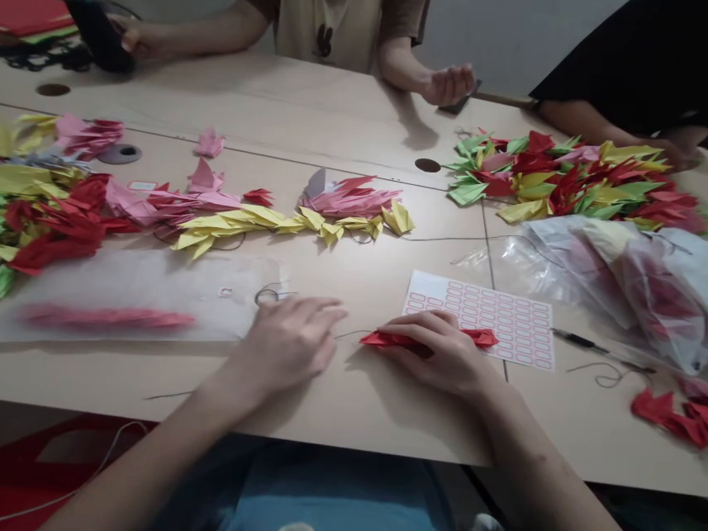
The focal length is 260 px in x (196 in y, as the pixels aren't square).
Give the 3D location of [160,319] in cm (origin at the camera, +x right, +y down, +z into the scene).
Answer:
(-20.1, 7.4, 24.6)

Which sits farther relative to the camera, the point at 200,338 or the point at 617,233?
the point at 617,233

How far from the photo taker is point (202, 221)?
12.11 inches

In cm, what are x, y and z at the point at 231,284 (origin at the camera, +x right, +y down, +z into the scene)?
(-15.1, 3.2, 30.4)

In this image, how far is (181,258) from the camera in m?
0.309

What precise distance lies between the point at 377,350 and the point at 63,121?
2.108 ft

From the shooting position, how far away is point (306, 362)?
0.674ft

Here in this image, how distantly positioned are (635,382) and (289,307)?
1.517 ft

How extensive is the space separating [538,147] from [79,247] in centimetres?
77.0

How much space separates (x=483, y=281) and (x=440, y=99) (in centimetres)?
49.0

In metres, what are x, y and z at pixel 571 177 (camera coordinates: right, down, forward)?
(0.382, -0.205, 0.519)

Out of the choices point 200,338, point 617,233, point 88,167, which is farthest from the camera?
point 617,233

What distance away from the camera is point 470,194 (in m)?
0.488

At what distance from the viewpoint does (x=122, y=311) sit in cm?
24.1

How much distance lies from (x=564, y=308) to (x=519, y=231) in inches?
6.99

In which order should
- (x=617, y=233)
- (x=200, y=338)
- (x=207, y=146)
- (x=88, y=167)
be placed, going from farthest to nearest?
(x=617, y=233) → (x=207, y=146) → (x=88, y=167) → (x=200, y=338)

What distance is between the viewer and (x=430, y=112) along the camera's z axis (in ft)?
2.225

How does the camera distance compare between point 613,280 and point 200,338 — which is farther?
point 613,280

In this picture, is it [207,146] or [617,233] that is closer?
[207,146]

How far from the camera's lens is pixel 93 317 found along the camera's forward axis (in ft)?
0.760

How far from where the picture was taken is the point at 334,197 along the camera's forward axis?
38.7 cm

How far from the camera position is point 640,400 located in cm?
34.0

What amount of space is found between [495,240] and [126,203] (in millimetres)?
540
